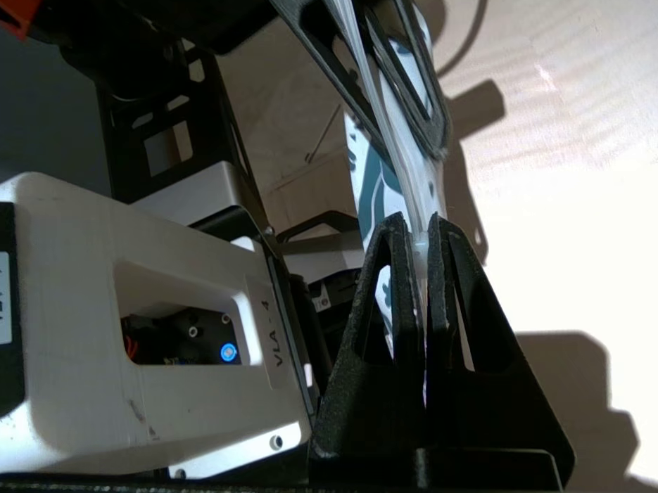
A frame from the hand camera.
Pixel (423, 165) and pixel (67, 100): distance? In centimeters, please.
104.7 centimeters.

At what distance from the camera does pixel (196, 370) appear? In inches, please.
11.6 inches.

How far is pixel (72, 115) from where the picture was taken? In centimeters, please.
99.6 centimeters.

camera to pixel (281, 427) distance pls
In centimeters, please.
38.6 centimeters.

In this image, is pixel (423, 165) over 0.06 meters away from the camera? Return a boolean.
True

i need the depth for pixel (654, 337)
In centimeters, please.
21.9 centimeters.

